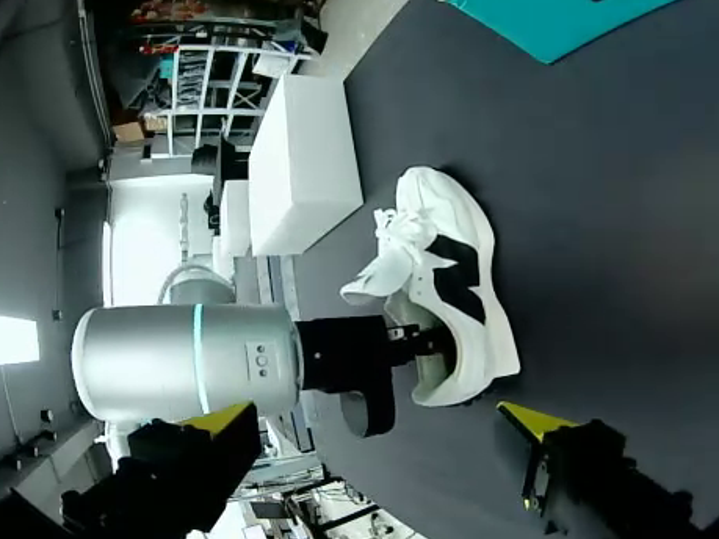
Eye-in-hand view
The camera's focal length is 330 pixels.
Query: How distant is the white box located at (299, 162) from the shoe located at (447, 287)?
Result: About 36.1cm.
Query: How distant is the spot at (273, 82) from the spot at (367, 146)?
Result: About 390.8cm.
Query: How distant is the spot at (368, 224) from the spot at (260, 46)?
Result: About 325.2cm.
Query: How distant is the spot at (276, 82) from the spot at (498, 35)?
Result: About 398.0cm.
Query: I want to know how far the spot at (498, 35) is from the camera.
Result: The depth is 30.3cm.
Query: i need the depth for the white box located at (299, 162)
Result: I'd say 55.4cm.
